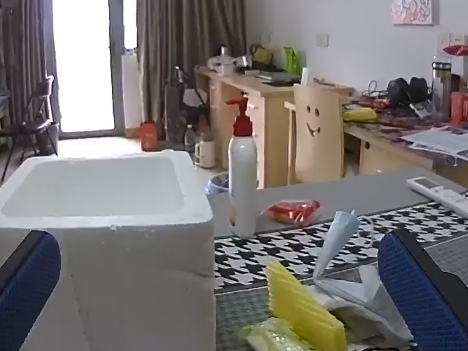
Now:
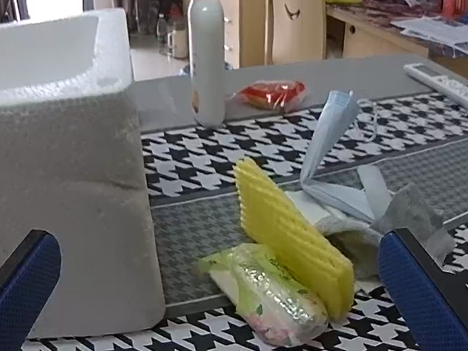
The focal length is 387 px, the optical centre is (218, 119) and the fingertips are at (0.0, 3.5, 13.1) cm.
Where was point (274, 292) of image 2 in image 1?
[292, 348]
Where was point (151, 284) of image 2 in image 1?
[211, 340]
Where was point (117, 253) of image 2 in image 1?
[191, 316]
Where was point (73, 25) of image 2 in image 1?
[154, 164]
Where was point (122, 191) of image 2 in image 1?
[201, 278]
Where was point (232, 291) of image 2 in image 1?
[262, 349]
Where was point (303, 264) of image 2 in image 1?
[312, 330]
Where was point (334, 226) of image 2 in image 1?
[337, 305]
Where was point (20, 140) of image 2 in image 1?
[147, 246]
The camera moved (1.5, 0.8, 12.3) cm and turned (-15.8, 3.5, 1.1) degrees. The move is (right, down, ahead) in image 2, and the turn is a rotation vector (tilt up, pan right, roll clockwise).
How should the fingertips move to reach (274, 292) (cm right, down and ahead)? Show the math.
In image 1: (292, 348)
Lens distortion: too large to triangulate
Depth ≈ 21.0 cm
Right of the camera ≈ 3.3 cm
Down from the camera ≈ 10.2 cm
From the fingertips = (right, down, depth) - fingertips = (3.3, 10.2, 21.0) - (0.0, 3.5, 13.1) = (3.3, 6.7, 7.9) cm
Between the fingers? no
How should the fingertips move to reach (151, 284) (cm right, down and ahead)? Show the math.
In image 1: (211, 340)
Lens distortion: too large to triangulate
Depth ≈ 19.8 cm
Right of the camera ≈ -3.7 cm
Down from the camera ≈ 9.1 cm
From the fingertips = (right, down, depth) - fingertips = (-3.7, 9.1, 19.8) - (0.0, 3.5, 13.1) = (-3.7, 5.6, 6.7) cm
Between the fingers? no
